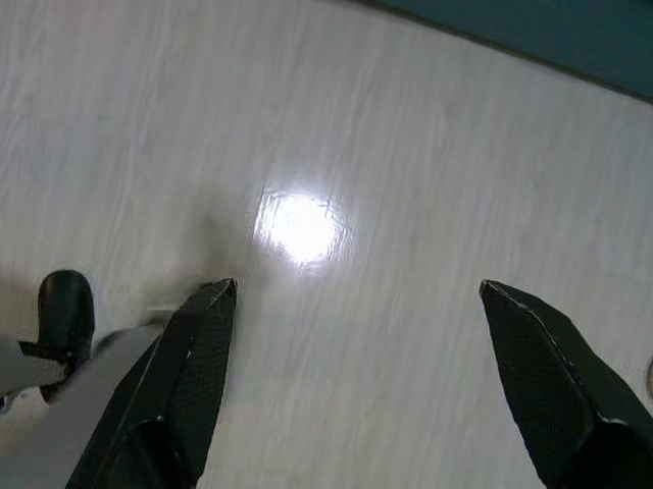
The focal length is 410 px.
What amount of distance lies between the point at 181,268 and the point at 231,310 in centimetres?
53.0

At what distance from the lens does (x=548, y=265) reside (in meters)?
0.677

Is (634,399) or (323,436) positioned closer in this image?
(634,399)

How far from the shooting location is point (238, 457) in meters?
0.620

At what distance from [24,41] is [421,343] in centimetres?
71.6

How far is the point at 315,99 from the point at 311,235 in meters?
0.204

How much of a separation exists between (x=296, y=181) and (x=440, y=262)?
259 millimetres

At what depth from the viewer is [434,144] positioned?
644 mm

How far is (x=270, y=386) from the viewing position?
2.071ft

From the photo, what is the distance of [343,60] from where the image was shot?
2.026ft

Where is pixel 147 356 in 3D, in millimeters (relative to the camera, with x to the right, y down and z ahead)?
(-34, 22, 79)

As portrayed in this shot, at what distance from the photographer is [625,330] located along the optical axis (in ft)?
2.305

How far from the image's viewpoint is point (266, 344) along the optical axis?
62.8 cm

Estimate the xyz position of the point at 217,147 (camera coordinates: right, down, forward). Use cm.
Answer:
(-15.6, -13.4, 59.9)

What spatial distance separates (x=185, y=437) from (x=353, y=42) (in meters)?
0.642

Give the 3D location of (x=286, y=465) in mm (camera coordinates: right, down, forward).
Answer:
(-61, 352, 641)

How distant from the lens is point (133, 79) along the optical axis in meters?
0.579

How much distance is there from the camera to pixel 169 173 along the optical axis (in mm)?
592

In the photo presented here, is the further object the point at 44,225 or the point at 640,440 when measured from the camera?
the point at 44,225

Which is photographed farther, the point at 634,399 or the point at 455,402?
the point at 455,402

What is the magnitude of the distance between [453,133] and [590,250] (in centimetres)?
30.6
